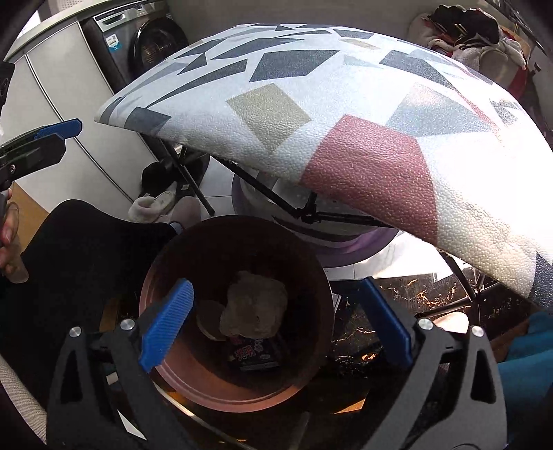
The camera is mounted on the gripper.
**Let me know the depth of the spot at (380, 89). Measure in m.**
0.153 metres

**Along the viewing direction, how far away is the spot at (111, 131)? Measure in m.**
0.580 metres

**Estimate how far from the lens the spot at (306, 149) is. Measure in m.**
0.123 metres

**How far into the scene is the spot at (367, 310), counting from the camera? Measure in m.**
0.097 metres

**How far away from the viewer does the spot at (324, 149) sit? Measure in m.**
0.121 metres

